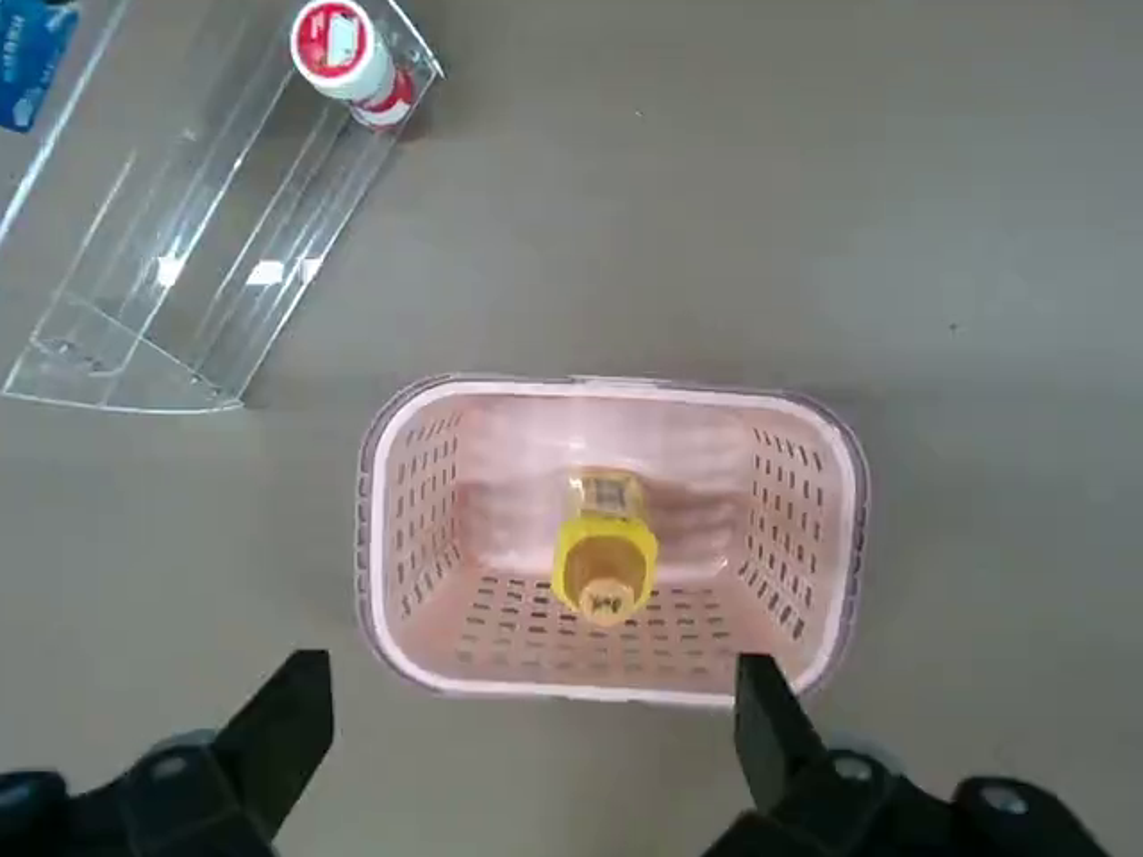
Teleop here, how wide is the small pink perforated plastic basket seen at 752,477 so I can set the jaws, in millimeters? ~199 mm
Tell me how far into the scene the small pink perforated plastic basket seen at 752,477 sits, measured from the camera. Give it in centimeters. ~55.4 cm
